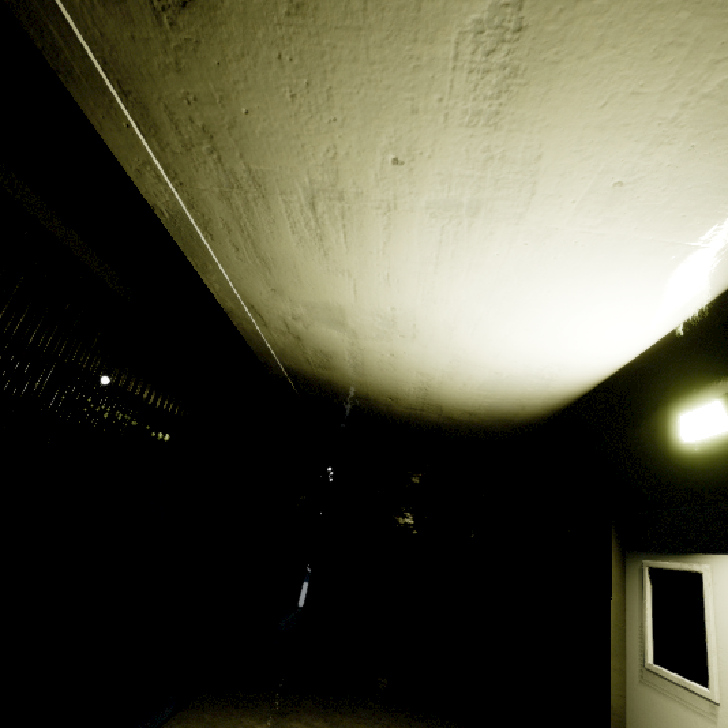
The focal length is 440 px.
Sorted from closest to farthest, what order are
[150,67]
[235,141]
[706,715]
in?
[150,67], [235,141], [706,715]

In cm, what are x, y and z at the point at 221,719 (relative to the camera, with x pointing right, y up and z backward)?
(-126, -312, -382)

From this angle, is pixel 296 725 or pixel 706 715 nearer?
pixel 706 715

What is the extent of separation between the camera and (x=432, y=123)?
6.40ft

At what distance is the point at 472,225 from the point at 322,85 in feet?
3.59

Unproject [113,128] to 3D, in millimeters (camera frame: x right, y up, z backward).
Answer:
(-1377, 1296, -2340)

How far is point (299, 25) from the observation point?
1669 millimetres

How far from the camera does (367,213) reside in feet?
8.46

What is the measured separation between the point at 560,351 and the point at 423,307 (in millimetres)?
1216

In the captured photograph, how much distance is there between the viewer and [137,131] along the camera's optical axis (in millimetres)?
2330

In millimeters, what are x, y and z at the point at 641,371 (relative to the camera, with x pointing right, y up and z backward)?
(2285, -57, -3690)

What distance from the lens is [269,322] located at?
14.3ft

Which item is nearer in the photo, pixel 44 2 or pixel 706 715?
pixel 44 2

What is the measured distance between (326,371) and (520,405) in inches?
90.4

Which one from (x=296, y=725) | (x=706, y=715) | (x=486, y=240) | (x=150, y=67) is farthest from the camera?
(x=296, y=725)

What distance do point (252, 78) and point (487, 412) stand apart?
454 cm

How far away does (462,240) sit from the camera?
2.63m

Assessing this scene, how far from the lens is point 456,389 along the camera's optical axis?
4.99 meters

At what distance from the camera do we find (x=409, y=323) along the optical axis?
376 centimetres

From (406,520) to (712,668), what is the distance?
1485 centimetres

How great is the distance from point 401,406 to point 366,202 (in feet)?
12.9

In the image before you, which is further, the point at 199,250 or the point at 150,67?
the point at 199,250

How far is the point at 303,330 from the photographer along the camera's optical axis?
172 inches
